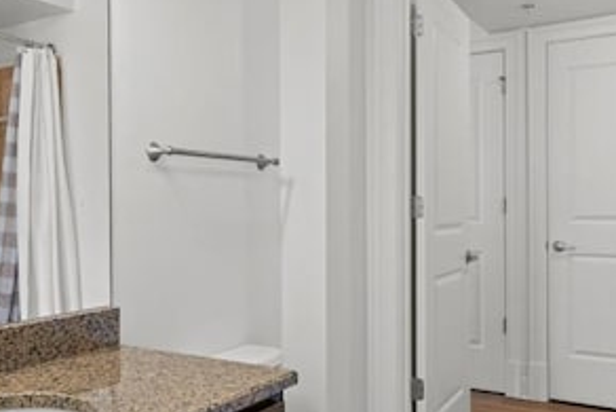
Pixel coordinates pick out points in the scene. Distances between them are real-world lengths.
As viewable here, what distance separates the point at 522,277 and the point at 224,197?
2.62 meters

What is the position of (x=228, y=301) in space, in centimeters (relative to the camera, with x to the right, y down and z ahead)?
(-25, 30, 219)

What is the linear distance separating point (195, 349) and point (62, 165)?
27.9 inches

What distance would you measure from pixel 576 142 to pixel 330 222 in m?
2.27

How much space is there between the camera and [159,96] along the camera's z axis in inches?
75.1

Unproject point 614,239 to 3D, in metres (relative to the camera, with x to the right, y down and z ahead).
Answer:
(1.64, 0.18, 4.06)

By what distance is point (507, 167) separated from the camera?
14.2 feet

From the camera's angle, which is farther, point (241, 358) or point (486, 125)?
point (486, 125)

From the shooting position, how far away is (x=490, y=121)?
14.2ft

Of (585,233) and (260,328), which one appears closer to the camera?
(260,328)

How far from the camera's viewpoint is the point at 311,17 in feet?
8.00

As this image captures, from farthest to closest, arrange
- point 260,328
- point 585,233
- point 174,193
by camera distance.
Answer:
point 585,233 → point 260,328 → point 174,193

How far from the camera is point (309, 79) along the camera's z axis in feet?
8.00

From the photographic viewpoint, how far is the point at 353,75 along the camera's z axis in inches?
101

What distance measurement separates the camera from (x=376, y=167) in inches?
105

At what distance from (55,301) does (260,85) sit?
1.10 metres

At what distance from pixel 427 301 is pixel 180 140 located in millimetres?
1251

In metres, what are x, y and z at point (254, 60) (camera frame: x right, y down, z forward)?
(-0.18, -0.48, 2.33)

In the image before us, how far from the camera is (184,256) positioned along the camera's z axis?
6.57ft

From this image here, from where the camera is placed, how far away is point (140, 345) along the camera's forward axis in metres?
1.82

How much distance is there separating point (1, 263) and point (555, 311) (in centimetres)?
349

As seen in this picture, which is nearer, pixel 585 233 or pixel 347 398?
pixel 347 398

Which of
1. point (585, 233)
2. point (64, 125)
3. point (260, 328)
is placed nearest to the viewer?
point (64, 125)
